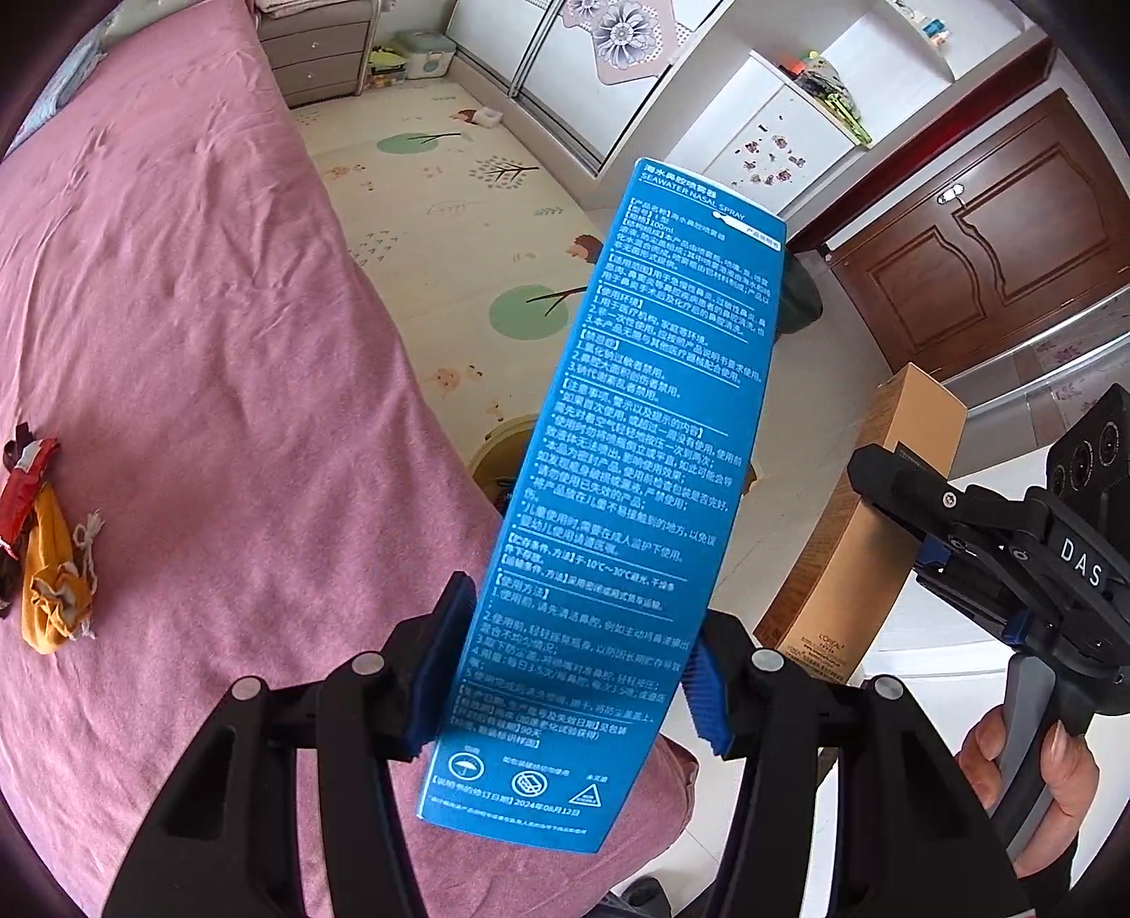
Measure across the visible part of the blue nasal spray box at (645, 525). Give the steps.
Real size ≈ 4.4 cm
Edge pixels: (515, 483), (725, 551)
Size in the image = √((725 − 515)² + (551 − 483)²) = 221 px
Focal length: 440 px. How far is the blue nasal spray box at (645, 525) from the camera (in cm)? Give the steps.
Distance = focal length × real size / size in the image = 440 × 4.4 / 221 = 8.8 cm
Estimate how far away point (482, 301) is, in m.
0.952
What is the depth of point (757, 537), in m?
1.119
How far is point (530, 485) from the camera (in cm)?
8.2
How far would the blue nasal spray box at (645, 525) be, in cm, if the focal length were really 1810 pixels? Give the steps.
Distance = focal length × real size / size in the image = 1810 × 4.4 / 221 = 36.0 cm
